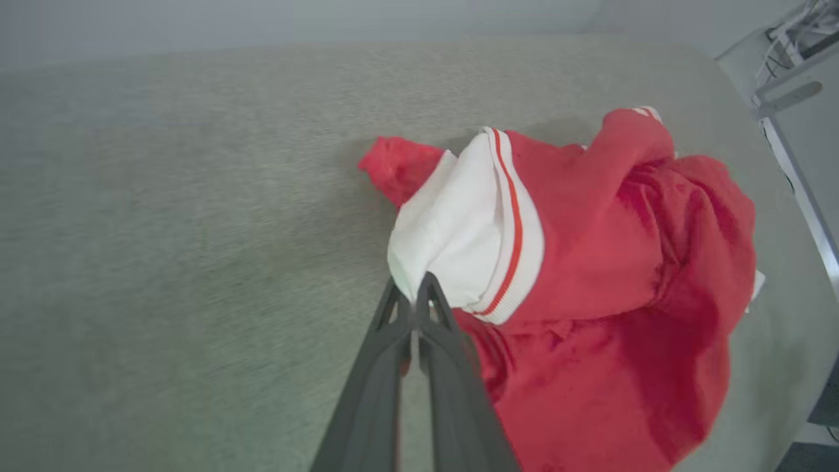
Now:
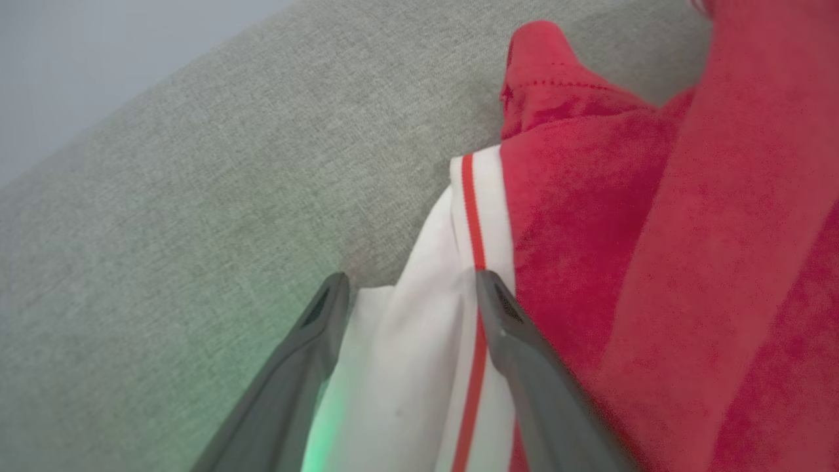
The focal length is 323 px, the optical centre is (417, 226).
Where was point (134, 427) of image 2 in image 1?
out of view
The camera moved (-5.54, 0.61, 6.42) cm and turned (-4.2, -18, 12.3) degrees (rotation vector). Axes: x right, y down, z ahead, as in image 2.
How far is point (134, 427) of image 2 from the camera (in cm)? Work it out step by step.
Match in image 1: out of view, so can't triangulate
Estimated depth ≈ 11.0 cm
